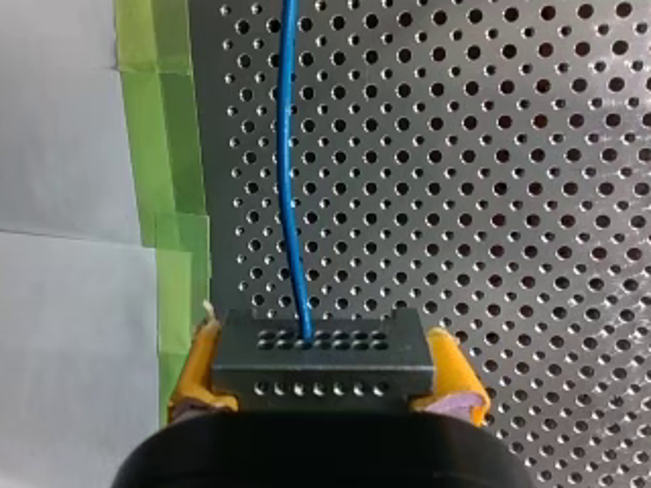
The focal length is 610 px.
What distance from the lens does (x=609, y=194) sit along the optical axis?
1.228ft

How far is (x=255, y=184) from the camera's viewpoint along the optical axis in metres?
0.411

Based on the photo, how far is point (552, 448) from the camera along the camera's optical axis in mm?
422

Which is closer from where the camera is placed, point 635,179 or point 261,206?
point 635,179

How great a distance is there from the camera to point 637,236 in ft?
1.239

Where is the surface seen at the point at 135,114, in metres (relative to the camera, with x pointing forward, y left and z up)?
(0.412, 0.128, 0.086)

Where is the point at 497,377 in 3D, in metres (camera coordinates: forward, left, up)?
(0.416, -0.117, -0.091)

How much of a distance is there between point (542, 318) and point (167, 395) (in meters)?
0.278

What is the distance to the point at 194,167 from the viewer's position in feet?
1.358

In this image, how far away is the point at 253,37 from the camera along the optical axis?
386mm

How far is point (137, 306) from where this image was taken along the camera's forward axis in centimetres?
45.2

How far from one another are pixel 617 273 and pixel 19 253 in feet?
1.378

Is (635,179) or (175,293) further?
(175,293)

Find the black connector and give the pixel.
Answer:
[322,346]

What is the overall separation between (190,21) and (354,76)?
0.110 meters

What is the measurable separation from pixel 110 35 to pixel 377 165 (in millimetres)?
193

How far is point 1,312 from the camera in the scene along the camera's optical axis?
0.482m
